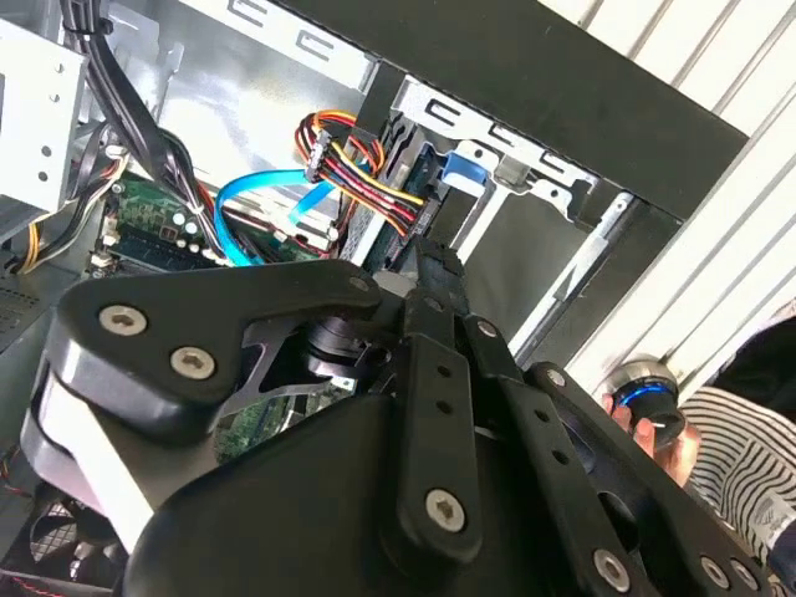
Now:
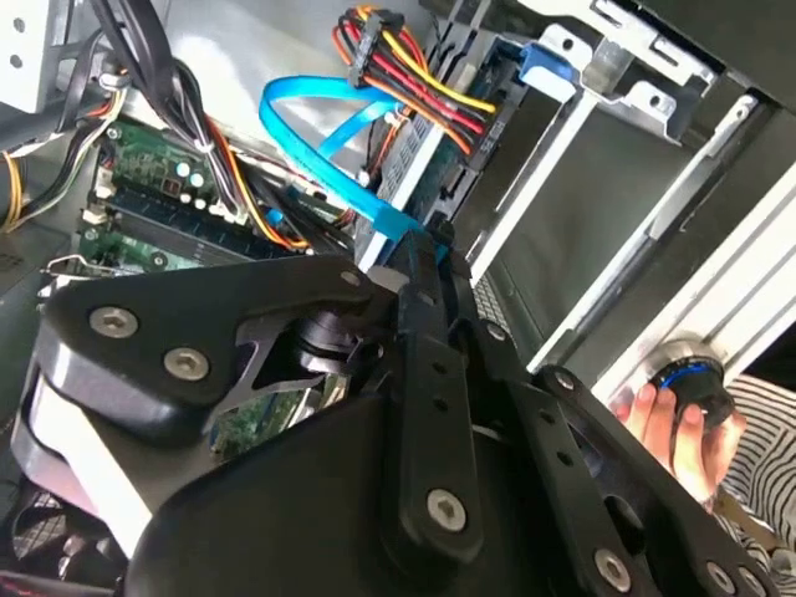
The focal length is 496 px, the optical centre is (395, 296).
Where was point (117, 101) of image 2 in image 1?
[121, 165]
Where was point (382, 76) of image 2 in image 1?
[333, 174]
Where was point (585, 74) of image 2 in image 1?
[498, 170]
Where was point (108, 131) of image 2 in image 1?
[113, 187]
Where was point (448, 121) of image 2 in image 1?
[387, 210]
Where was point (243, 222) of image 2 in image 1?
[232, 264]
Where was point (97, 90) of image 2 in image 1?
[104, 156]
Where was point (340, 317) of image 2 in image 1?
moved
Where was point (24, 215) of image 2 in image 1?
[40, 258]
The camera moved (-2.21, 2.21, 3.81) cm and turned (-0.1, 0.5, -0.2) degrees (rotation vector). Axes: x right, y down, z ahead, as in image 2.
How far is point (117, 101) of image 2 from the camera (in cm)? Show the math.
Same point in image 1: (121, 165)
Lens distortion: small
Without the rotation = (121, 165) rotated by (0.1, -0.5, 0.2) degrees = (116, 162)
Parallax in y = 162 - 101 = 61 px
Pixels from centre = 162 - 296 = -134 px
Depth = (focal length * move down - pixels from centre * move ahead) / parallax = (496 * 2.21 - (-134) * 3.81) / 61 = (1096.16 - (-510.54)) / 61 = 1606.7 / 61 = 26.3 cm
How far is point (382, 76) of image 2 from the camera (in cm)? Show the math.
Same point in image 1: (333, 174)
Lens distortion: small
Without the rotation = (333, 174) rotated by (0.1, -0.5, 0.2) degrees = (329, 173)
Parallax in y = 173 - 76 = 97 px
Pixels from centre = 173 - 296 = -123 px
Depth = (focal length * move down - pixels from centre * move ahead) / parallax = (496 * 2.21 - (-123) * 3.81) / 97 = (1096.16 - (-468.63)) / 97 = 1564.79 / 97 = 16.1 cm
